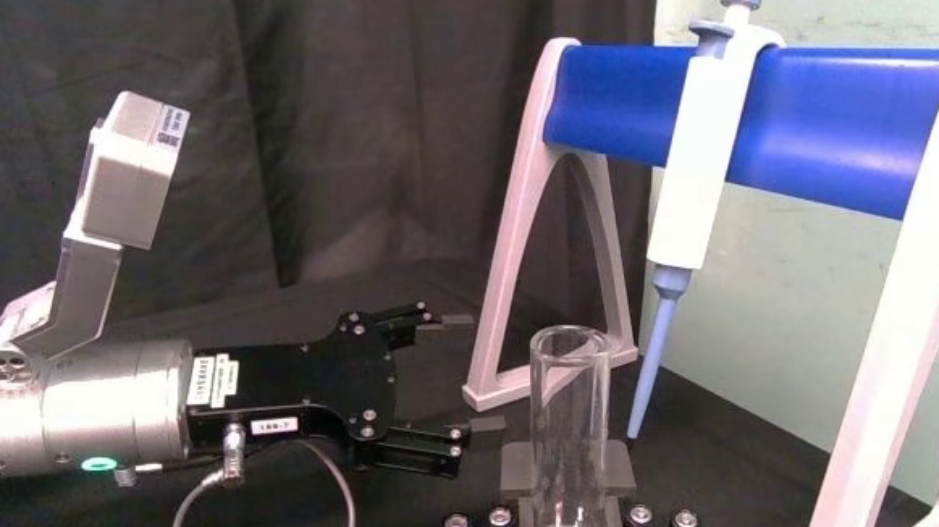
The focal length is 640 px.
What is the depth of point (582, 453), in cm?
13.8
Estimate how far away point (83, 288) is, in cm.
23.8
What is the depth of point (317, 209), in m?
0.738
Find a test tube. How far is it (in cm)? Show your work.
Location: (566, 492)
Opposite edges: (532, 458), (603, 458)
Size in the image = 603 - 532 = 71 px
Real size ≈ 1.6 cm
Distance = focal length · real size / size in the image = 640 · 1.6 / 71 = 14.4 cm
